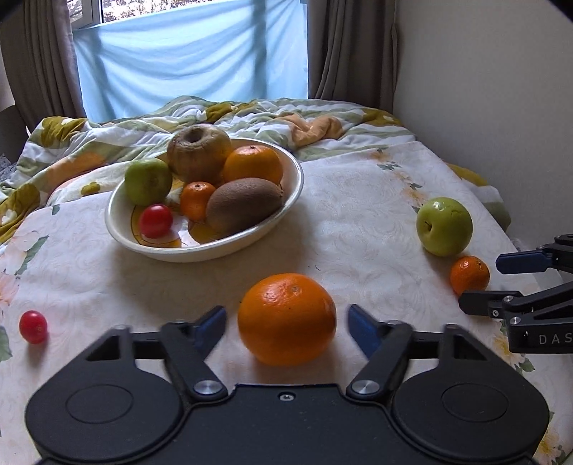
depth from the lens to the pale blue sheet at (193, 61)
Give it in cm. 108.8cm
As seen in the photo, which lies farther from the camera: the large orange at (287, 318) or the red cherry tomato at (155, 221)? The red cherry tomato
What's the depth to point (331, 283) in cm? 20.0cm
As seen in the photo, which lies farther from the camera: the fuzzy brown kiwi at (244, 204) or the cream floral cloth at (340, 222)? The cream floral cloth
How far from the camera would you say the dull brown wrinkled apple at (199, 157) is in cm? 23.8cm
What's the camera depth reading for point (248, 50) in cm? 110.6cm
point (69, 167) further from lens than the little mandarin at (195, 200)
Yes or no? Yes
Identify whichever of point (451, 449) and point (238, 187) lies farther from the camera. Point (238, 187)
